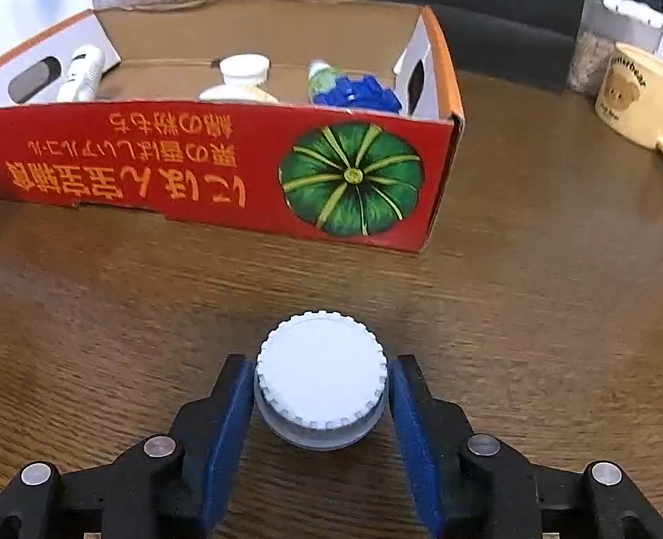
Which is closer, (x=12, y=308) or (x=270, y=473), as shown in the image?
(x=270, y=473)

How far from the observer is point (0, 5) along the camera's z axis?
0.490m

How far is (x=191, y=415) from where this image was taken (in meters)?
0.086

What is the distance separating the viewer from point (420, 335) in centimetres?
16.6

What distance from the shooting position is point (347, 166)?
0.165 meters

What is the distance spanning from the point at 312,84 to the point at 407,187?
142mm

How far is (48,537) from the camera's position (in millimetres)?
48

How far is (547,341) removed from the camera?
165mm

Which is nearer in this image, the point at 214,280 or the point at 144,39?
the point at 214,280

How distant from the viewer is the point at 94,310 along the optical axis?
0.541 ft

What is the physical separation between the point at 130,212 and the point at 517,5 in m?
0.381

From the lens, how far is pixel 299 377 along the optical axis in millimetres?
113

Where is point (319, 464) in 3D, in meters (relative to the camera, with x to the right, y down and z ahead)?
(-0.004, 0.064, 0.129)

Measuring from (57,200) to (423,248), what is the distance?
0.202 m

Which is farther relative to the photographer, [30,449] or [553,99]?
[553,99]

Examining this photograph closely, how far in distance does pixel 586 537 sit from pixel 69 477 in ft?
0.322

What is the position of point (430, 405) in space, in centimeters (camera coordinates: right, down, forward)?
(2.2, 3.1, 9.1)
